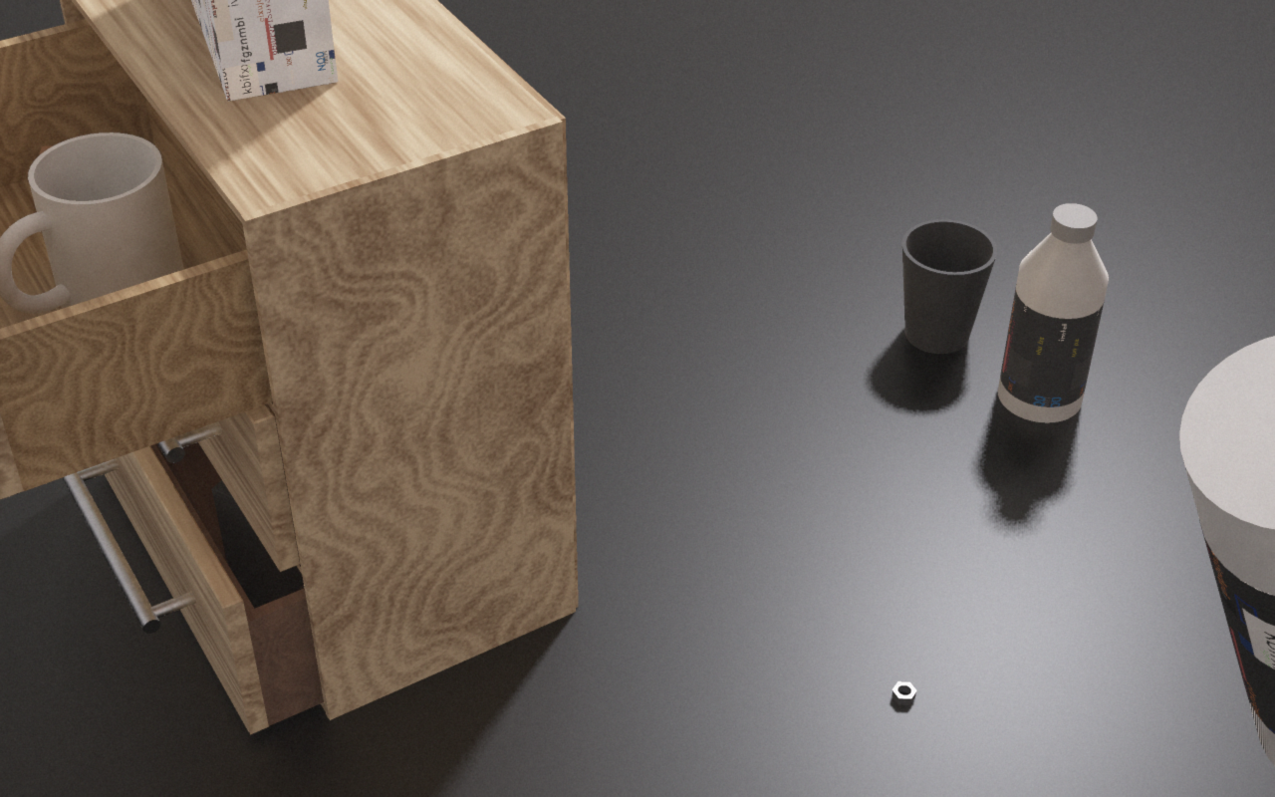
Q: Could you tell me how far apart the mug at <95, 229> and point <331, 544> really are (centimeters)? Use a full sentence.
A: The distance of the mug at <95, 229> from point <331, 544> is about 21.8 centimetres.
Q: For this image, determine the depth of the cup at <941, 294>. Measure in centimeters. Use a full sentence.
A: The range from the camera to the cup at <941, 294> is 132.9 centimetres.
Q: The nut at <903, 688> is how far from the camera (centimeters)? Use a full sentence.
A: The estimated depth of the nut at <903, 688> from the camera is 111.7 centimetres.
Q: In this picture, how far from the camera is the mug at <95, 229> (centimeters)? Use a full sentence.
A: The estimated depth of the mug at <95, 229> from the camera is 94.1 centimetres.
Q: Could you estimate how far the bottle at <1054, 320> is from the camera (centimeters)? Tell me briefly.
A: The camera depth at the bottle at <1054, 320> is 125.4 centimetres.
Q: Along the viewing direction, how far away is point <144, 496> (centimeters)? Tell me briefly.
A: The distance from the camera to point <144, 496> is 112.4 centimetres.
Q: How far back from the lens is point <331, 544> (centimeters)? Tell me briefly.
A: The camera's distance to point <331, 544> comes out to 101.4 centimetres.
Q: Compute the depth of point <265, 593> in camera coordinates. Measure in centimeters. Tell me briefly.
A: Point <265, 593> appears at a camera distance of 114.2 centimetres.
